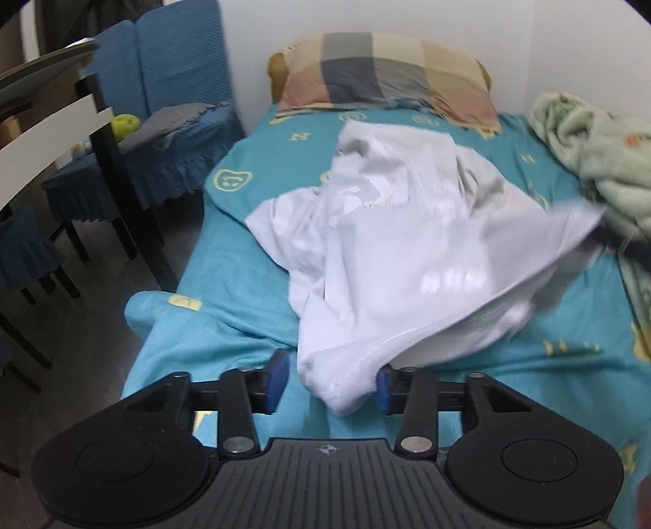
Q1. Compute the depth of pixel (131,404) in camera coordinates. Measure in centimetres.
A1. Close to 7.0 cm.

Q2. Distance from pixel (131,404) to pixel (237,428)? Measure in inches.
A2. That's roughly 1.4 in.

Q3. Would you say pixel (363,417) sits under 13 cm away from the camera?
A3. no

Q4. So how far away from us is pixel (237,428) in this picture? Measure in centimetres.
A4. Roughly 6.6 cm from the viewpoint.

